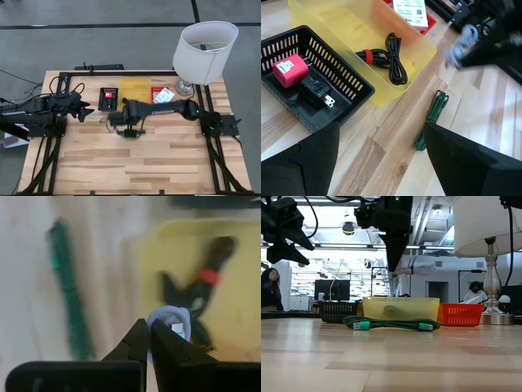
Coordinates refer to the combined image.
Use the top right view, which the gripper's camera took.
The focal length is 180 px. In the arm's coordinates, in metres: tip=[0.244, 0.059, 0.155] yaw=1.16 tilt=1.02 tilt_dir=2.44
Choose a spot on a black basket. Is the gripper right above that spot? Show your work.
Black basket: pixel (268, 49)
Spot straight below the gripper: (323, 178)
Offset right in the picture ≈ -0.110 m
Offset up in the picture ≈ 0.150 m
Picture right, in the arm's axes = (cos(yaw), sin(yaw)) = (cos(1.16), sin(1.16)) = (0.399, 0.917)
Picture up, in the arm's axes = (-sin(yaw), cos(yaw)) = (-0.917, 0.399)
Move = offset right × picture right + offset up × picture up = -0.110 × (0.399, 0.917) + 0.150 × (-0.917, 0.399) = (-0.181, -0.041) m
Target = tip + move = (0.244, 0.059) + (-0.181, -0.041) = (0.063, 0.018) m
Distance to move = √((-0.181)² + (-0.041)²) = 0.186 m
Lined up (within 0.02 m)? 0.186 ≥ 0.02, so no
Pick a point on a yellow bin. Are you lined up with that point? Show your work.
Yellow bin: pixel (354, 24)
Spot straight below the gripper: (323, 178)
Offset right in the picture ≈ 0.022 m
Offset up in the picture ≈ 0.333 m
Picture right, in the arm's axes = (cos(yaw), sin(yaw)) = (cos(1.16), sin(1.16)) = (0.399, 0.917)
Picture up, in the arm's axes = (-sin(yaw), cos(yaw)) = (-0.917, 0.399)
Move = offset right × picture right + offset up × picture up = 0.022 × (0.399, 0.917) + 0.333 × (-0.917, 0.399) = (-0.297, 0.153) m
Target = tip + move = (0.244, 0.059) + (-0.297, 0.153) = (-0.053, 0.212) m
Distance to move = √((-0.297)² + 0.153²) = 0.334 m
Lined up (within 0.02 m)? 0.334 ≥ 0.02, so no
